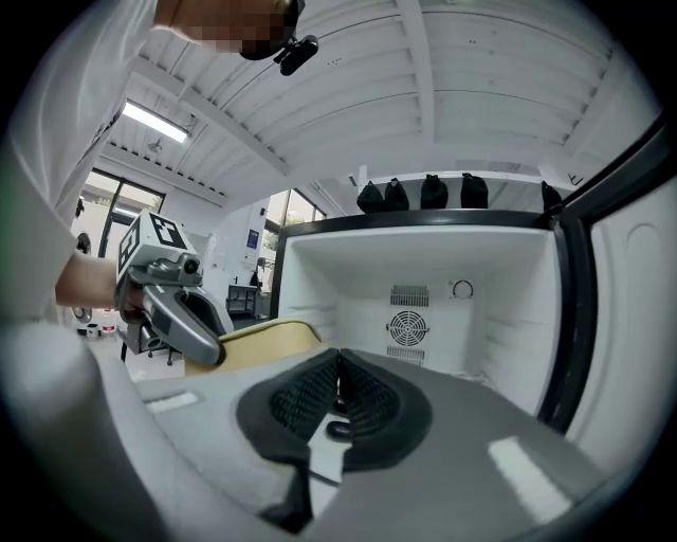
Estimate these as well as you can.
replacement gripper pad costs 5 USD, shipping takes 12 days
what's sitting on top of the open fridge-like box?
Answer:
A row of small black pouches is sitting on top of it.
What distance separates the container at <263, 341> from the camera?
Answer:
0.4 ft.
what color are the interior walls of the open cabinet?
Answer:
The interior walls are white.
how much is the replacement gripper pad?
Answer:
The replacement gripper pad costs 5 USD.
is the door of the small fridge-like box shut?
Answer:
No, its door is open.
